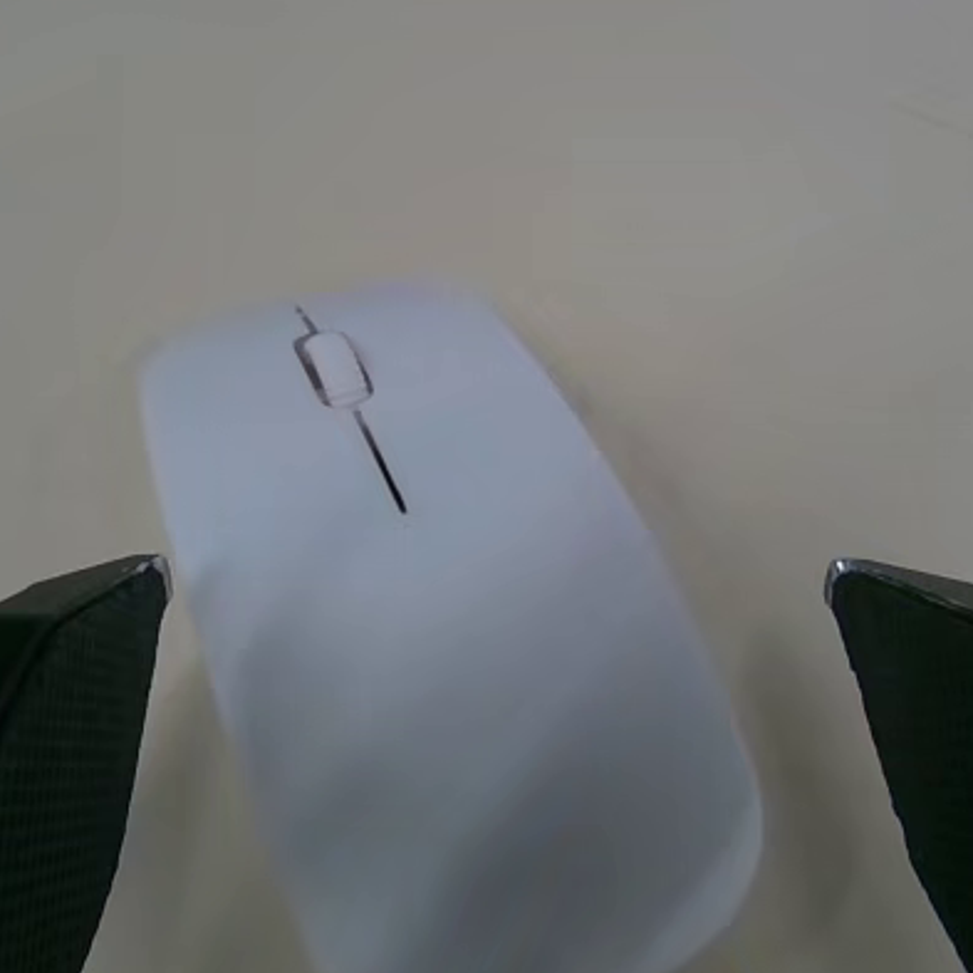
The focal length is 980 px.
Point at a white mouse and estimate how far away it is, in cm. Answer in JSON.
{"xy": [476, 714], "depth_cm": 9.2}
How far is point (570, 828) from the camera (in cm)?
8.8
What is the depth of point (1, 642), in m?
0.072
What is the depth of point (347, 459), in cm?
11.7
